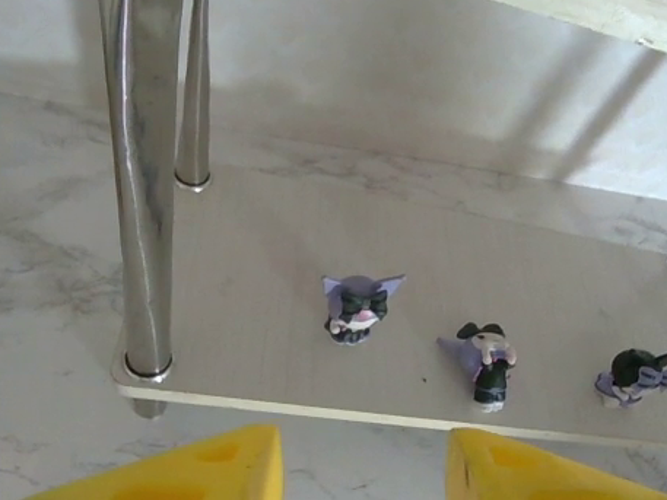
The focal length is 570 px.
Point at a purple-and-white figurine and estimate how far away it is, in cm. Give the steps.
Location: (637, 375)
Edges: (632, 349), (650, 391)
Apparent span = √((650 - 632)² + (391 - 349)²) = 46 px
Actual span ≈ 3.2 cm
Distance from the camera = focal length · actual span / apparent span = 570 · 3.2 / 46 = 39.7 cm
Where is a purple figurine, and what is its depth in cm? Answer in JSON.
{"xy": [358, 299], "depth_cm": 35.1}
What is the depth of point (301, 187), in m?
0.470
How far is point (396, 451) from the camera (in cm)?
42.9
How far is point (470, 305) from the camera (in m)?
0.448
